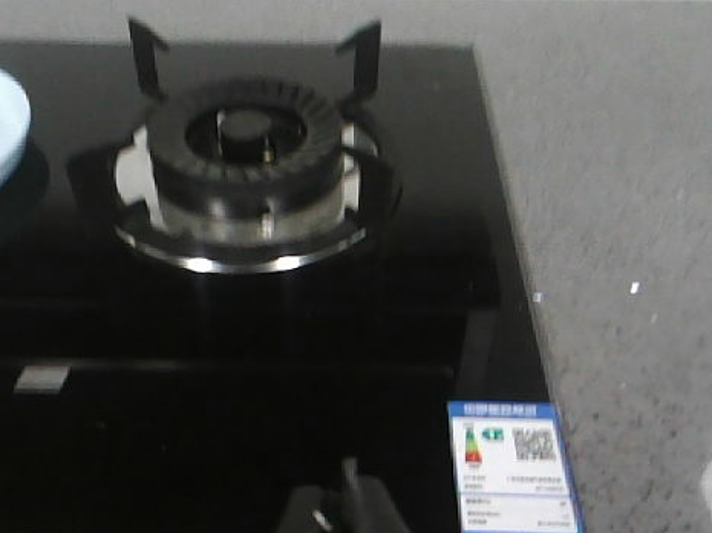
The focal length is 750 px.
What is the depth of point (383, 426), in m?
0.320
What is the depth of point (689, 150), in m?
0.474
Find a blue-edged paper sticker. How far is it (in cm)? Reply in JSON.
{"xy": [513, 474], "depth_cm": 30.3}
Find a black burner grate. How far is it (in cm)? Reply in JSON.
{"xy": [254, 138], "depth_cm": 41.1}
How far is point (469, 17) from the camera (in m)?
0.602
